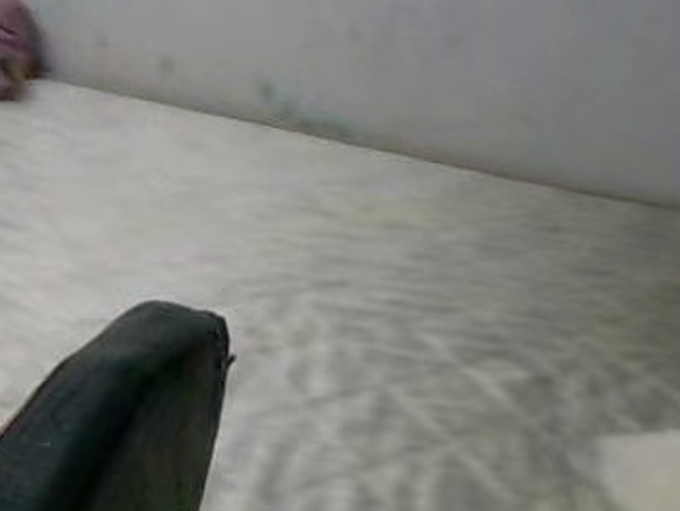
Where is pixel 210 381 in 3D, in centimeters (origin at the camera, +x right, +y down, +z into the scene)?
(-1.5, 1.5, 9.7)

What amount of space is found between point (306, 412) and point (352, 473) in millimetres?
84

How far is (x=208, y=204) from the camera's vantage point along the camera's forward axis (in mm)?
1079

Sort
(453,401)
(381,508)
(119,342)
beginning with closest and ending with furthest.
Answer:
(119,342) < (381,508) < (453,401)

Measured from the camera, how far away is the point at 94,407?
7.1 cm

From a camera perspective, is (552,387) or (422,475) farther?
(552,387)

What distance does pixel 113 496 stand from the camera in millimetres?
70

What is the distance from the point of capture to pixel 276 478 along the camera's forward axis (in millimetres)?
642

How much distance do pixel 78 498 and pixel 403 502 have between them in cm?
60.4

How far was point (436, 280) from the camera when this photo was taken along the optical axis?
0.966m

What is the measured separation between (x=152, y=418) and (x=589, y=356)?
83.7 cm

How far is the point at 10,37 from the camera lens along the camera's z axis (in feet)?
4.536

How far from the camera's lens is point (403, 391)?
762mm

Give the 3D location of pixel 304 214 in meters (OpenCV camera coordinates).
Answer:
(-0.046, -0.055, 1.084)

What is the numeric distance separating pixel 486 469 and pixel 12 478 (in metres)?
0.656

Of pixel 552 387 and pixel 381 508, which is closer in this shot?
pixel 381 508

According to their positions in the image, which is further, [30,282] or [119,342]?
[30,282]

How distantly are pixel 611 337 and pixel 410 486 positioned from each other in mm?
369

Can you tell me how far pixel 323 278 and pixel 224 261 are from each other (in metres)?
0.117

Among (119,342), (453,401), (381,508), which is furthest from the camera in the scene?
(453,401)

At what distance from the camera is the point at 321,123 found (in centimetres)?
138.4

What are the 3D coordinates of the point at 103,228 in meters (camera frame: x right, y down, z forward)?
(-0.280, -0.032, 0.983)

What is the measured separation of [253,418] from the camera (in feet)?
2.311
